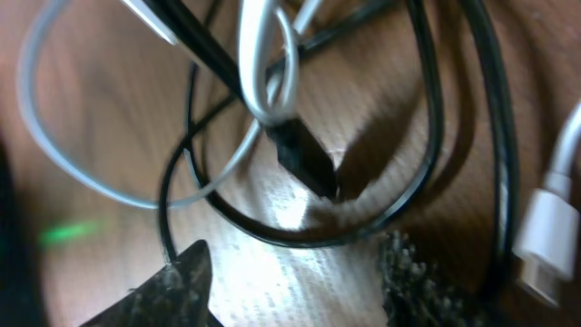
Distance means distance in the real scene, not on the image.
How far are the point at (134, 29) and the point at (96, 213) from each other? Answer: 121 millimetres
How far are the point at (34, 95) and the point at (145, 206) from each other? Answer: 169 millimetres
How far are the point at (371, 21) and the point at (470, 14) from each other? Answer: 29 millimetres
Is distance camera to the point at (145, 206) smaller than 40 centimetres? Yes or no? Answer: yes
